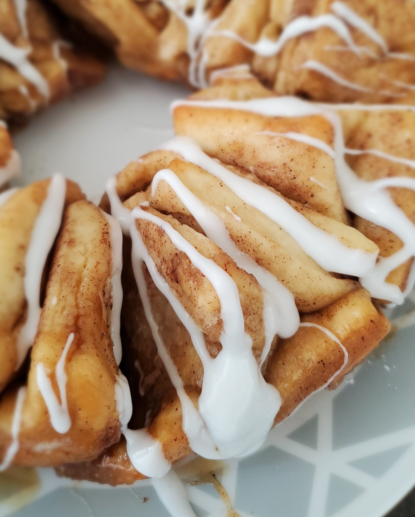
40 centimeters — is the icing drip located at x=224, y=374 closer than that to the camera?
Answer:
yes
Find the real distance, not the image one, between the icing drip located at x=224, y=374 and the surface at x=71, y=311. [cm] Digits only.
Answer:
4.1
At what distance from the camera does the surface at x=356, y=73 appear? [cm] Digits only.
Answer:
22.6
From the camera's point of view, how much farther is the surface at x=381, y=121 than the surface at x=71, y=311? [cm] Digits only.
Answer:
3.2
